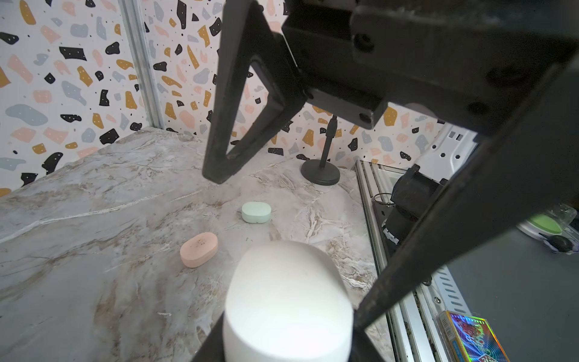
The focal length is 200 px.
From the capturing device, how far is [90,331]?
9.55 inches

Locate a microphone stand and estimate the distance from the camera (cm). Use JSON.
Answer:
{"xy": [321, 172], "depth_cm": 57.6}

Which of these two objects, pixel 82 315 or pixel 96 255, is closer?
pixel 82 315

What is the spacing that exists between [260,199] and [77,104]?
0.50 m

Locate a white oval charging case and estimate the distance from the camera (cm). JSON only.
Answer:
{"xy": [288, 301], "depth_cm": 6.3}

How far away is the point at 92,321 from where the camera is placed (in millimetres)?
250

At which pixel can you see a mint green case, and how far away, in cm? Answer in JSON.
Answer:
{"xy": [256, 212], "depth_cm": 40.4}

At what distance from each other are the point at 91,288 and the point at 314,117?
62.1 cm

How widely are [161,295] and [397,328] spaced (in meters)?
0.34

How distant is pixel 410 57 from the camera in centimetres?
6.2

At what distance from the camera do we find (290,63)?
114 mm

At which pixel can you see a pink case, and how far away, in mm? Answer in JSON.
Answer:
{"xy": [199, 249], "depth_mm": 320}

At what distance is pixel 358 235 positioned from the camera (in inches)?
16.90

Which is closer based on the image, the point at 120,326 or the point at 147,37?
the point at 120,326

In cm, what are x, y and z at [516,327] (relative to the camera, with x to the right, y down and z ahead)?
(36.8, 20.2, 31.9)

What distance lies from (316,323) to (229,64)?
0.333ft

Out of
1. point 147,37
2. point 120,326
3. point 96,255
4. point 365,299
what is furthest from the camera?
point 147,37

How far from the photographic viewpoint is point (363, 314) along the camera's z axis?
2.50 inches

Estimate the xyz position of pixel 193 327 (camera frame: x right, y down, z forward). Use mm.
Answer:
(-119, 165, 261)

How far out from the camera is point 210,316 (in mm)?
273

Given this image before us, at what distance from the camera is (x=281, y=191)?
0.51 metres
